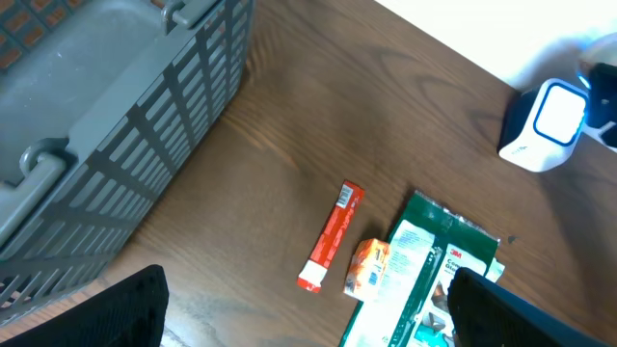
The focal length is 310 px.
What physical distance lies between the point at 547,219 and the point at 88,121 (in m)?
0.621

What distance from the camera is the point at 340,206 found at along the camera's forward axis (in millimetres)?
440

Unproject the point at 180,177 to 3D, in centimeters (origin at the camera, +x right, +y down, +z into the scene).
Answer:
(-17.4, 0.5, 41.6)

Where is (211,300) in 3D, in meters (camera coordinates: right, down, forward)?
(-0.123, 0.157, 0.386)

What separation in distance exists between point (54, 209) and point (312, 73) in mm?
391

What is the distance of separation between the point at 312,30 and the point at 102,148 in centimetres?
41.4

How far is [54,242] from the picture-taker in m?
0.210

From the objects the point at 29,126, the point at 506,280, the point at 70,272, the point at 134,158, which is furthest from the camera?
the point at 506,280

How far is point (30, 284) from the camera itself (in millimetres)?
215

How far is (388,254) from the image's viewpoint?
387mm

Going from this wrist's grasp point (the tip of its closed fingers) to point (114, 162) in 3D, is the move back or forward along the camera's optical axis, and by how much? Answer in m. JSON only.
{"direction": "forward", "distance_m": 0.123}

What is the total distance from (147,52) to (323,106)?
308 mm

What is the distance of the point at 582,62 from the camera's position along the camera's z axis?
41.1 cm

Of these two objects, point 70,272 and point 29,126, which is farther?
point 29,126

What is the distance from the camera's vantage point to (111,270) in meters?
0.374

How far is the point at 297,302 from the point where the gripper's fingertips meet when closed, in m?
0.336

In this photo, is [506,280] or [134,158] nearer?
[134,158]

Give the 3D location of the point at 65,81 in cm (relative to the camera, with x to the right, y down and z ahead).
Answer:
(-32.4, -12.2, 40.8)

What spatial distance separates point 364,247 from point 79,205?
307 millimetres

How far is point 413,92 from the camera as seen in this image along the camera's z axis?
20.57 inches

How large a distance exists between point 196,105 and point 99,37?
25.8 centimetres

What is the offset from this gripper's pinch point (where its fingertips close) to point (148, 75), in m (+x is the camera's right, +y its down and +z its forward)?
(-0.105, -0.098, 0.108)

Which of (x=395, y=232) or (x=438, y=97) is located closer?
(x=395, y=232)

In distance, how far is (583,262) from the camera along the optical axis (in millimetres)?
500

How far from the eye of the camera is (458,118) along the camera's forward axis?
20.73 inches

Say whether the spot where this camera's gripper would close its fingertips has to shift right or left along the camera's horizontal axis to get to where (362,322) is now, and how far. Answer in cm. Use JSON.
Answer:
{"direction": "right", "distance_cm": 6.7}

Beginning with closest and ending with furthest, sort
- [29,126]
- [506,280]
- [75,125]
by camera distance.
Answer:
1. [75,125]
2. [29,126]
3. [506,280]
